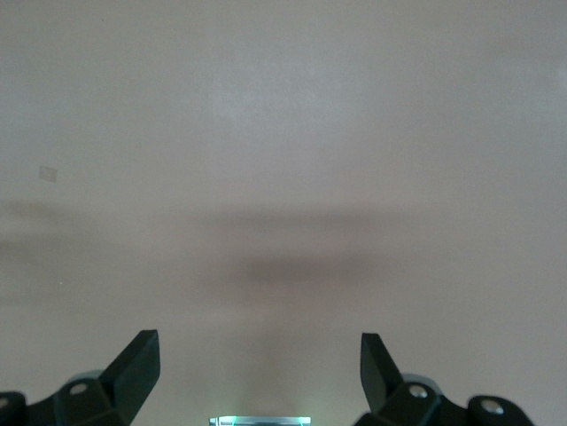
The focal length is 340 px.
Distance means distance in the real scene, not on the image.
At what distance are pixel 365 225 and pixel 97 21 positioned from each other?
0.536 metres

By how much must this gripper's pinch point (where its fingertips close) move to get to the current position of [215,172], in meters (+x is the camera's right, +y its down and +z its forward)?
(-0.105, -0.129, 0.406)

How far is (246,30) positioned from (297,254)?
36.8cm

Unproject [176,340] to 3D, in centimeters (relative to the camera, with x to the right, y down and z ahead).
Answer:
(-20.1, 23.3, 63.1)

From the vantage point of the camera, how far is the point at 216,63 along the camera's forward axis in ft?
1.755

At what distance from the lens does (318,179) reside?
0.571 meters

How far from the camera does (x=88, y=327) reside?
62.6 centimetres

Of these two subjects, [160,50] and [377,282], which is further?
[377,282]

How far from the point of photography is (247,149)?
56.2 centimetres

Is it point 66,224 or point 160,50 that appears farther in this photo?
point 66,224

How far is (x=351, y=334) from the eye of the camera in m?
0.628

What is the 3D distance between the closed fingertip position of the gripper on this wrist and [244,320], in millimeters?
482

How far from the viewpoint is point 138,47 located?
530 millimetres

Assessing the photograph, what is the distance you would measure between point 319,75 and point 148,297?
481 mm

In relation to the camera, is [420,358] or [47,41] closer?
[47,41]

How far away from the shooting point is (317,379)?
2.122ft

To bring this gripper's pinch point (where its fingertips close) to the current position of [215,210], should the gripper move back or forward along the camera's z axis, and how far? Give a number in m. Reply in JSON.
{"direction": "forward", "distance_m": 0.418}

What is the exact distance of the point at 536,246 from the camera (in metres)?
0.594

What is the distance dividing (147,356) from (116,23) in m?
0.561

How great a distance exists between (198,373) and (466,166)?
1.986ft

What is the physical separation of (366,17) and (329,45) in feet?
0.228

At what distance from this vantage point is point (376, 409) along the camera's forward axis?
0.129 metres

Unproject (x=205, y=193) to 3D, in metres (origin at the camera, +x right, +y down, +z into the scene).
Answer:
(-0.134, -0.034, 0.577)

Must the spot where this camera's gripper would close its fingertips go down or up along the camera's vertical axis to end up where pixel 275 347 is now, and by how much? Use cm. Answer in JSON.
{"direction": "down", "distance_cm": 18.6}

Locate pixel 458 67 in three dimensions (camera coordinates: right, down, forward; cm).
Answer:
(27.2, -23.1, 53.6)
